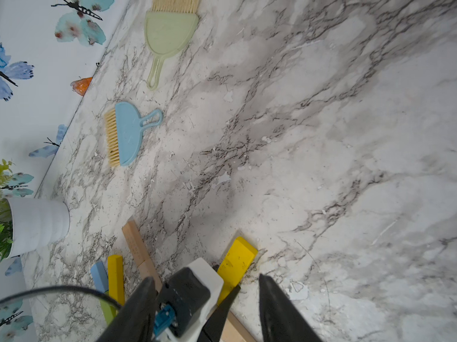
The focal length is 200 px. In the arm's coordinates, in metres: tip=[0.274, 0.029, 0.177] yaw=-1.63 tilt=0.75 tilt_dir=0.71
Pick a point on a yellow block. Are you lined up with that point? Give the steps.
Yellow block: pixel (240, 255)
Where the gripper would land if it went straight down: (280, 228)
Error right in the picture ≈ -0.045 m
Error up in the picture ≈ -0.035 m
Picture right, in the arm's axes = (cos(yaw), sin(yaw)) = (cos(-1.63), sin(-1.63)) = (-0.059, -0.998)
Picture up, in the arm's axes = (-sin(yaw), cos(yaw)) = (0.998, -0.059)
Move = error right * picture right + error up * picture up = -0.045 * (-0.059, -0.998) + (-0.035) * (0.998, -0.059) = (-0.032, 0.047) m
New position = tip + move = (0.274, 0.029) + (-0.032, 0.047) = (0.242, 0.076) m
Distance to move = sqrt((-0.032)^2 + 0.047^2) = 0.057 m
Lined up (within 0.02 m)? 0.057 >= 0.02, so no
